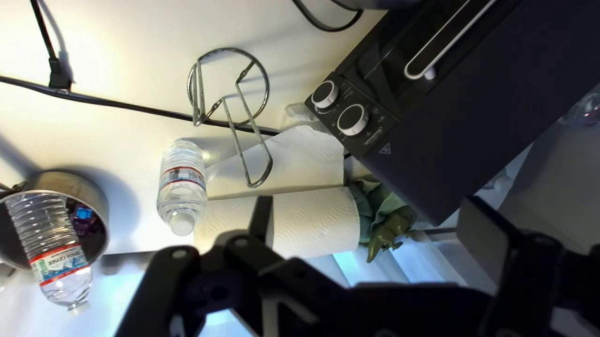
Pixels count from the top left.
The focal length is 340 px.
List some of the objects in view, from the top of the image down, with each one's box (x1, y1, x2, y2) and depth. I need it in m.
1. black cable: [292, 0, 363, 32]; 0.516 m
2. black toaster oven: [305, 0, 600, 225]; 0.415 m
3. metal wire stand: [188, 47, 273, 188]; 0.526 m
4. white paper towel roll: [206, 125, 344, 200]; 0.636 m
5. clear plastic water bottle: [157, 139, 207, 236]; 0.431 m
6. metal pot: [0, 171, 109, 269]; 0.503 m
7. white paper towel roll: [194, 187, 360, 258]; 0.591 m
8. clear plastic water bottle: [6, 193, 92, 310]; 0.479 m
9. green toy: [367, 205, 417, 263]; 0.710 m

